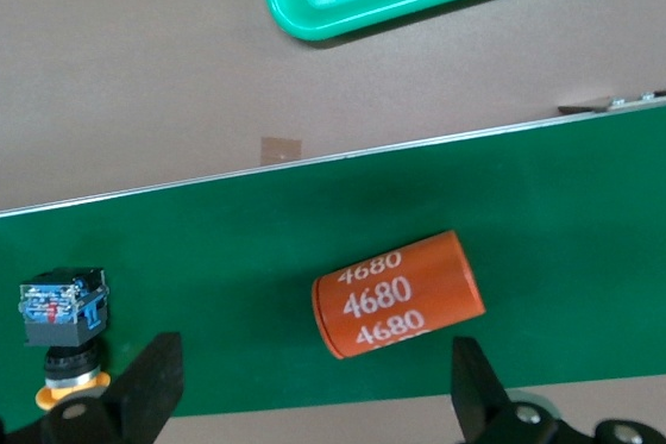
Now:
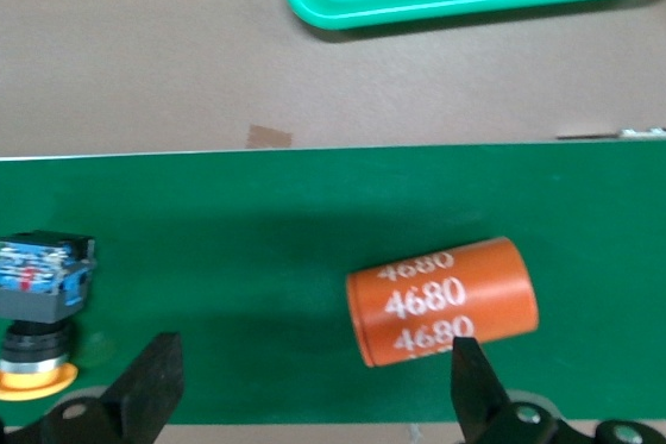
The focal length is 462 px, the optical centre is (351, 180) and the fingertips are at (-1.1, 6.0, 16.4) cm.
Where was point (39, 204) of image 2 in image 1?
[58, 244]
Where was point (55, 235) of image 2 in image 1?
[70, 271]
